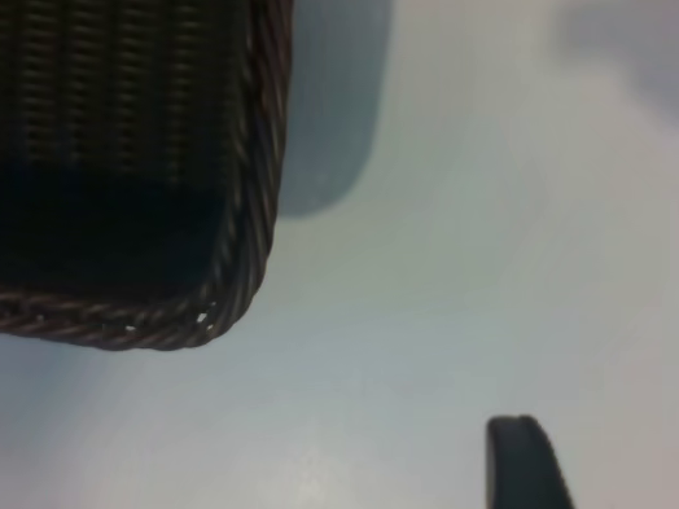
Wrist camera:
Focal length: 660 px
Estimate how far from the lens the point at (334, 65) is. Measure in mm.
295

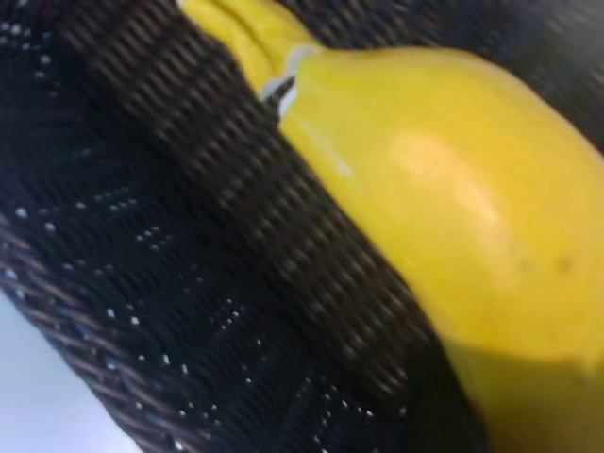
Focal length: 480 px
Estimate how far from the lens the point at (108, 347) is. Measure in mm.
153

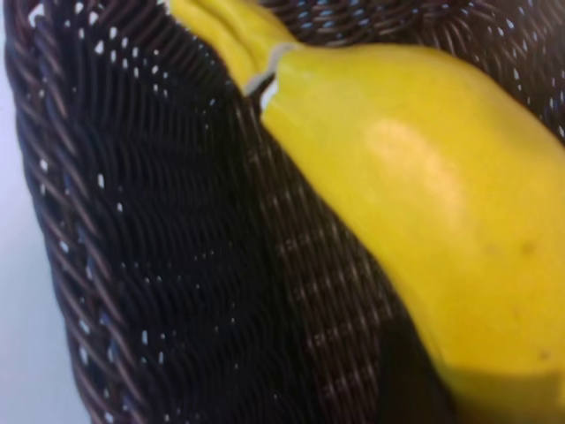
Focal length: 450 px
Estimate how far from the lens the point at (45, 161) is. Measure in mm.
144

